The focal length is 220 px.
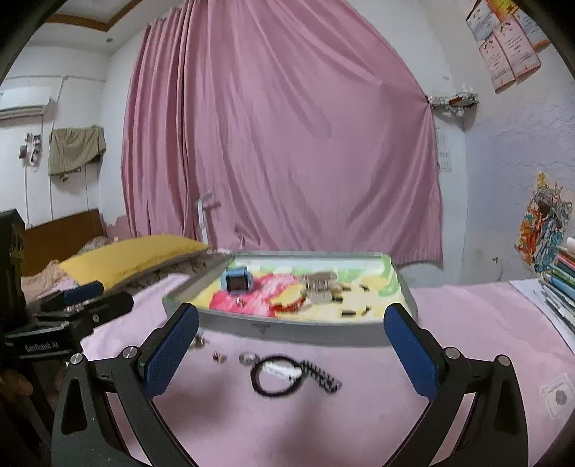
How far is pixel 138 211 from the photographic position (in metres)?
1.694

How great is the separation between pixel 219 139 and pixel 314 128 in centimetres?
63.6

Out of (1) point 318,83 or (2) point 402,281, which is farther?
(1) point 318,83

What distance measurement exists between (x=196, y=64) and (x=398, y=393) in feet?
6.664

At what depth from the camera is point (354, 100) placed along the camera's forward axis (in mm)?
1019

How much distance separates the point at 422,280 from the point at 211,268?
4.297 ft

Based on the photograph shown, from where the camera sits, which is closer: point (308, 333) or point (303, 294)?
point (308, 333)

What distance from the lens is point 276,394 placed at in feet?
0.568

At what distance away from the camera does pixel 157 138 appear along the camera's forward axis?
1.448 m

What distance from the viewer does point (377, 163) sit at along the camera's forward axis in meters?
1.105

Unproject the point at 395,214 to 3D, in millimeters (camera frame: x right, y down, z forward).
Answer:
(613, -163, 1155)

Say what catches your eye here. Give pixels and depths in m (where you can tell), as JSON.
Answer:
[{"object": "black hair tie", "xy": [277, 374]}, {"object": "blue watch", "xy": [237, 280], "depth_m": 0.362}, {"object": "grey tray", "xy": [288, 329], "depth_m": 0.238}, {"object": "small red stud", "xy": [218, 356], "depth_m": 0.225}, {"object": "clear ring", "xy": [248, 357]}, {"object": "beige hair clip", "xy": [320, 284], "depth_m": 0.330}]

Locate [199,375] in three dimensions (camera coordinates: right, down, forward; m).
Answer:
(-0.098, 0.145, 0.195)

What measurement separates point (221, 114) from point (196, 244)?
93.3cm

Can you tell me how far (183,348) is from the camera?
0.081m

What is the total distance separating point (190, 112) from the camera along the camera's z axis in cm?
129.6

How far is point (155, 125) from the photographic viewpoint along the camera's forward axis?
4.630 feet

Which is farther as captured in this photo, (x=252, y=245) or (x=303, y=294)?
(x=252, y=245)
